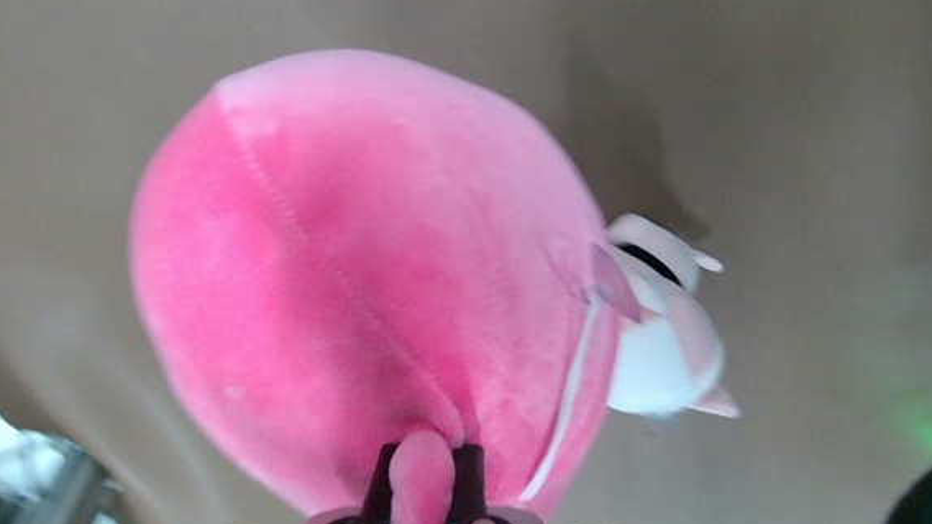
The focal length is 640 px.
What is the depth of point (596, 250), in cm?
18.0
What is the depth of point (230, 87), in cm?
18.8
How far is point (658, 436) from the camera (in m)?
0.72
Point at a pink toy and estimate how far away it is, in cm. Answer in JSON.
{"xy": [376, 262], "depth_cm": 17.2}
